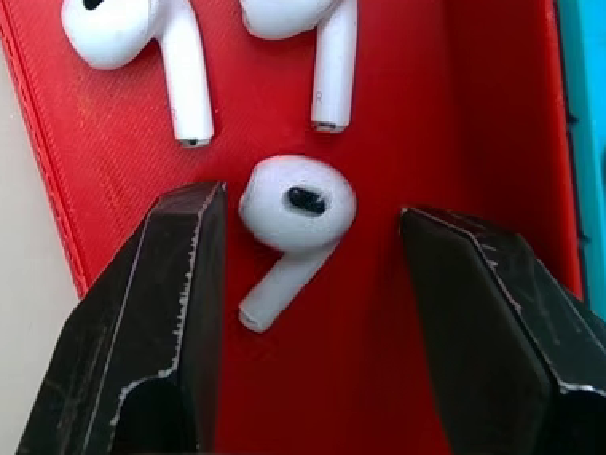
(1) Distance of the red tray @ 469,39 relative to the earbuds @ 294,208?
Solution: roughly 4 cm
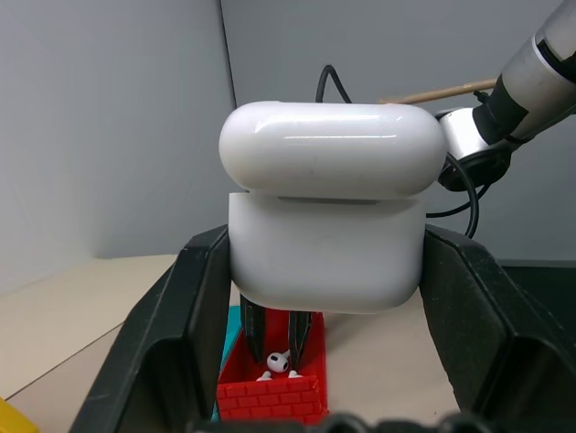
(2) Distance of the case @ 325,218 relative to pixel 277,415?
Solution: roughly 20 cm
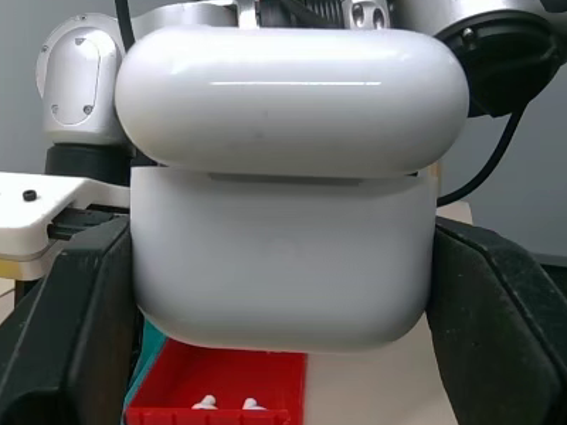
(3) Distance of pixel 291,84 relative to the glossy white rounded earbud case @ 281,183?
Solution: roughly 2 cm
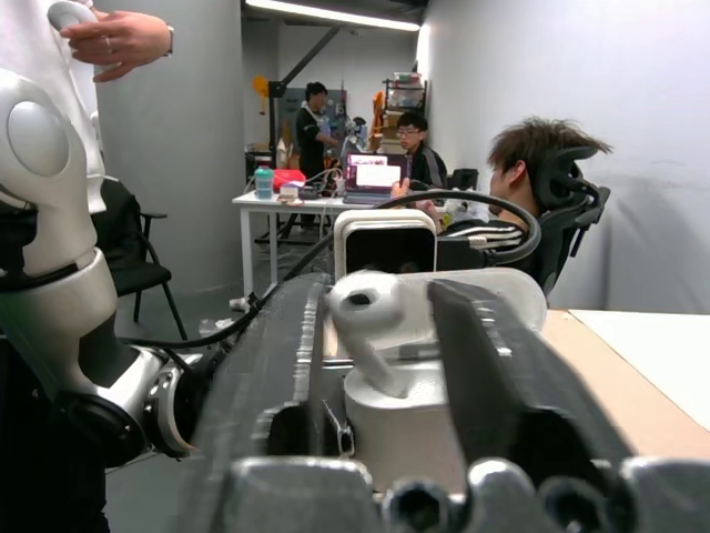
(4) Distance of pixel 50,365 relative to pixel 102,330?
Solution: roughly 3 cm
